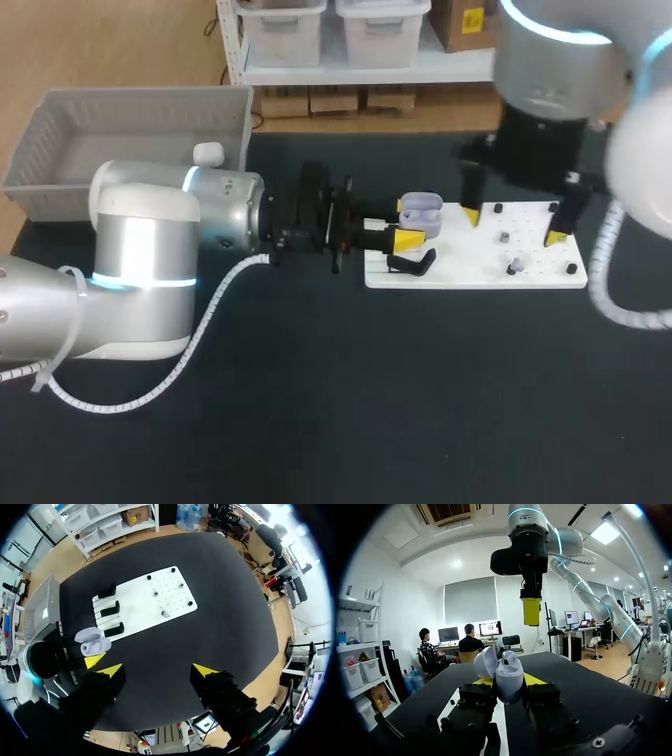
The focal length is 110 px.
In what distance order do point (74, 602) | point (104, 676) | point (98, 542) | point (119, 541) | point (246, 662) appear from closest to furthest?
point (104, 676), point (246, 662), point (74, 602), point (98, 542), point (119, 541)

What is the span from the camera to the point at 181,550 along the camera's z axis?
0.338m

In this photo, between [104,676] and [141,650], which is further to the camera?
[141,650]

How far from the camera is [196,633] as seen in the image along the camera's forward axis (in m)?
0.301

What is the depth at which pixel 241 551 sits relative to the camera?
3.362ft

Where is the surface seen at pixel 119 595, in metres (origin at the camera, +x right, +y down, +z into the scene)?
(-0.126, -0.095, 0.308)

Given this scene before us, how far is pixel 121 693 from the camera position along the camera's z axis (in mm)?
277

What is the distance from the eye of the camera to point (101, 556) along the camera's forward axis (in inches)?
47.12

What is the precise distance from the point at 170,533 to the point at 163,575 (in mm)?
1556

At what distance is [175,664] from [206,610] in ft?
0.590

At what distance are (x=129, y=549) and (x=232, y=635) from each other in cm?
47.9

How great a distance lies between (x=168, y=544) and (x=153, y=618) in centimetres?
30.2

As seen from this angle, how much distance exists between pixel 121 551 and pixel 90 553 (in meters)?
1.501

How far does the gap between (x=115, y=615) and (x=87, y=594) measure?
15.5 cm

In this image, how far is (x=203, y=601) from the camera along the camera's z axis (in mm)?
313

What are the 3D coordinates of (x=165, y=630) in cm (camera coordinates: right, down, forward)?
(1.1, 0.9, 30.2)

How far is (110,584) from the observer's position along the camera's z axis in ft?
1.053

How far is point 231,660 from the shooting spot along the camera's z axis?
0.290 m

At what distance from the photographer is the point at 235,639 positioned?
0.982 ft

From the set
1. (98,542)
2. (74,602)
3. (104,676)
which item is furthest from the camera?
(98,542)

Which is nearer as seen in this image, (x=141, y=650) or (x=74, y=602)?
(x=141, y=650)

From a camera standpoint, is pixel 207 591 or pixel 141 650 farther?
pixel 207 591

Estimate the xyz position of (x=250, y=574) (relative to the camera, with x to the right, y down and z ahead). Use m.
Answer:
(0.400, -0.231, 0.337)
